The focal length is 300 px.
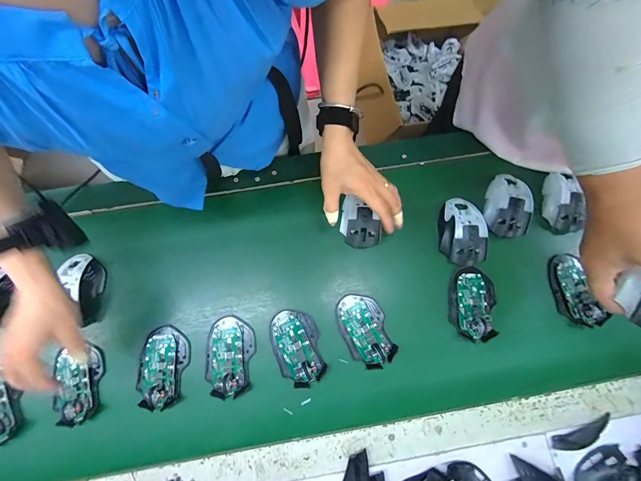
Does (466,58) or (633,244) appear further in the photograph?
(466,58)

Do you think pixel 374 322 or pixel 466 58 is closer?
pixel 374 322

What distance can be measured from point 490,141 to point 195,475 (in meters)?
0.71

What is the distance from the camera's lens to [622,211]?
10.99 inches

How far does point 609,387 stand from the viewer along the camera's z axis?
0.46m

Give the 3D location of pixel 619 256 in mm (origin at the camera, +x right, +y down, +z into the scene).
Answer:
(304, 16, 304)

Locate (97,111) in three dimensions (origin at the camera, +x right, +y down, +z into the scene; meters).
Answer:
(-0.149, -0.086, 0.200)

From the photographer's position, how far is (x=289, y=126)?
446mm

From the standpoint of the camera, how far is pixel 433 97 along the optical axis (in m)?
1.09

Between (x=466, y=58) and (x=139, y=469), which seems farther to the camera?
(x=466, y=58)

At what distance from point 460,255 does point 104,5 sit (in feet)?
1.63

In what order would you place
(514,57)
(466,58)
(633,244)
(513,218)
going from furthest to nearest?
(466,58) → (513,218) → (514,57) → (633,244)

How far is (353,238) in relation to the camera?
1.627 feet

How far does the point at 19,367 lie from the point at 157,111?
335mm

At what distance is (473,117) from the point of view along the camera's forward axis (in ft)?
1.71

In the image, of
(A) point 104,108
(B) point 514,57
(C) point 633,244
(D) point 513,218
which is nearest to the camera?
(A) point 104,108

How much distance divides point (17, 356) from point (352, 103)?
1.595 ft

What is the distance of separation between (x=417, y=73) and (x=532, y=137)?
2.696 feet

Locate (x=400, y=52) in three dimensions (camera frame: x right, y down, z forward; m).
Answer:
(0.315, -0.744, 1.180)

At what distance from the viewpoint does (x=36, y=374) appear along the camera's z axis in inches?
13.62

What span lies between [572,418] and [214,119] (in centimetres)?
62.9

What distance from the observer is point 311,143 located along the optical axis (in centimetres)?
59.3

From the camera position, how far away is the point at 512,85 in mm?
426
